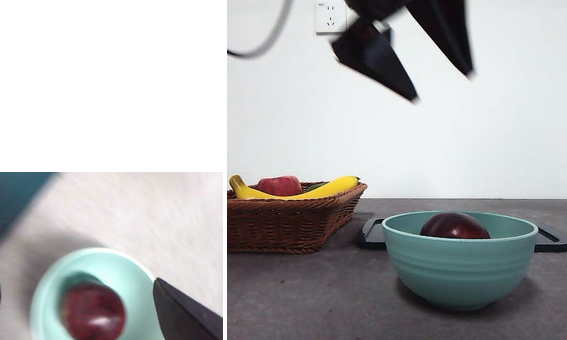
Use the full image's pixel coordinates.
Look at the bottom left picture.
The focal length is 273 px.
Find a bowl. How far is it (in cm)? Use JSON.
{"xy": [137, 278], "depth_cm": 26.9}
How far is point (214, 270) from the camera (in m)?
0.322
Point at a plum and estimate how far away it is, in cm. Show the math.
Position in the image: (92, 315)
Opposite edges: (64, 306), (125, 324)
Apparent size = √((125 - 64)² + (324 - 306)²) = 64 px
Physical size ≈ 5.6 cm
Distance = focal length × physical size / apparent size = 273 × 5.6 / 64 = 23.9 cm
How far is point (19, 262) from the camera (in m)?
0.294
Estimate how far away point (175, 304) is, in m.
0.097
